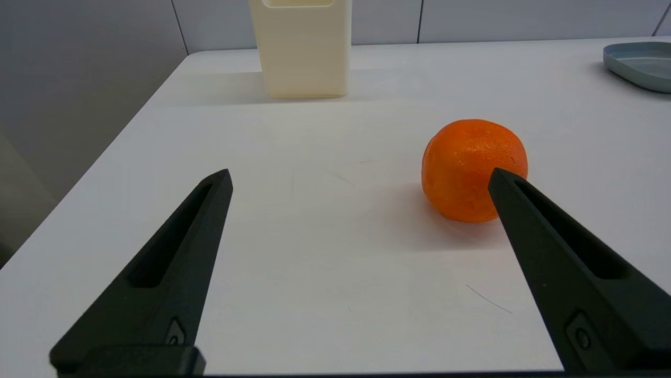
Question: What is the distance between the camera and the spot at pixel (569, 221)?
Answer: 8.9 cm

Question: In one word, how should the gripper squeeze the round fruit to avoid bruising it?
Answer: gently

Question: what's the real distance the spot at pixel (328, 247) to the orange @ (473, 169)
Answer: 11.6 cm

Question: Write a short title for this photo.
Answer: Tabletop between gripper jaws

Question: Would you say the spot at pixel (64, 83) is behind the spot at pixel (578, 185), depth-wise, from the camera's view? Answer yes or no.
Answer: Yes

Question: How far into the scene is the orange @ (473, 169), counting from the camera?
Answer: 22.4 cm

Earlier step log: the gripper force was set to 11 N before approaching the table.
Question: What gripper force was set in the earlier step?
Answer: 11 N

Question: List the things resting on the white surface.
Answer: orange, cream container, grey dish

